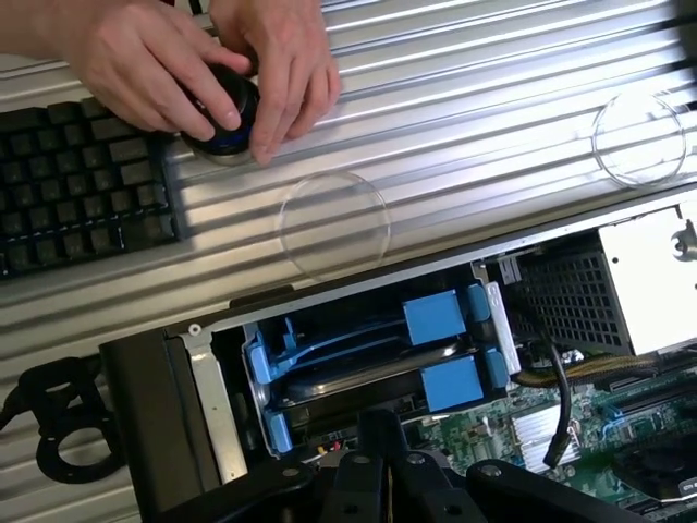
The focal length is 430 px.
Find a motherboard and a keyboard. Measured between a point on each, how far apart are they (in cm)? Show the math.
Motherboard: at (615, 416), depth ≈ 32.9 cm
Keyboard: at (85, 193), depth ≈ 31.6 cm
Offset in the image plane ≈ 43.8 cm
Depth offset = 32.9 - 31.6 = 1.3 cm
Total distance = sqrt(offset in the image plane^2 + depth offset^2) = sqrt(43.8^2 + 1.3^2) = 43.8 cm
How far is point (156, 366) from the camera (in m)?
0.18
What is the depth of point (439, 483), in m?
0.09
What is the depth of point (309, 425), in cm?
19.6
